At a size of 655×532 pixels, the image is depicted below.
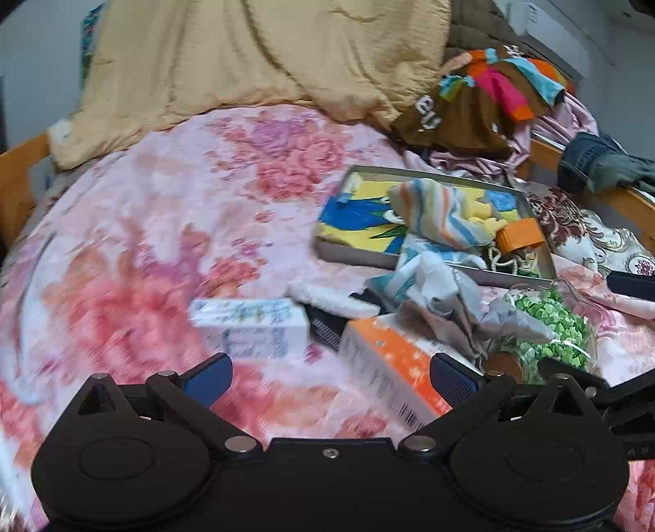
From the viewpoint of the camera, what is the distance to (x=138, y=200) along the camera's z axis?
353 mm

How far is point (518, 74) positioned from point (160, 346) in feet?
2.904

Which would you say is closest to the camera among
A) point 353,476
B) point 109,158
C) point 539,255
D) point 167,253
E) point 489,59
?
point 353,476

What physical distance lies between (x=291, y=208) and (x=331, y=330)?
308mm

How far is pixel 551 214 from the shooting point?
0.440 m

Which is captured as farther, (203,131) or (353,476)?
(203,131)

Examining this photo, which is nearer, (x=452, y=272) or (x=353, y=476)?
(x=353, y=476)

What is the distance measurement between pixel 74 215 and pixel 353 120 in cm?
67.8

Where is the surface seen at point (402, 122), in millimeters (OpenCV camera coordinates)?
(178, -403, 683)

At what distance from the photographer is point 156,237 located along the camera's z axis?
0.345 metres

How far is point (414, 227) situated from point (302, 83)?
1.848 ft

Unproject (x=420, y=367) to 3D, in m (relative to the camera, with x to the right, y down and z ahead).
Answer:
(0.069, 0.066, 0.224)

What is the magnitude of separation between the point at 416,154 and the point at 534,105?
0.343 meters

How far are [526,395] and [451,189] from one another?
379mm

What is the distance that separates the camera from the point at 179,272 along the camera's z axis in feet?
0.914

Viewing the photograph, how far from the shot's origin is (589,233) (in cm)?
38.6

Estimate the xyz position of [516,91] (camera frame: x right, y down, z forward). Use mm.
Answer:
(439, -455, 525)

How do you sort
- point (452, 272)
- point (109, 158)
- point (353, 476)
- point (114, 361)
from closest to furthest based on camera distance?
point (353, 476) → point (114, 361) → point (452, 272) → point (109, 158)

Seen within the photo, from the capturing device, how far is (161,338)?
213 mm

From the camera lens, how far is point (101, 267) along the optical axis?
221 millimetres

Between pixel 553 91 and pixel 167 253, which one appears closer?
pixel 167 253

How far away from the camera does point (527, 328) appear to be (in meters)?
0.214

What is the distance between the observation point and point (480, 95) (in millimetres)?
561
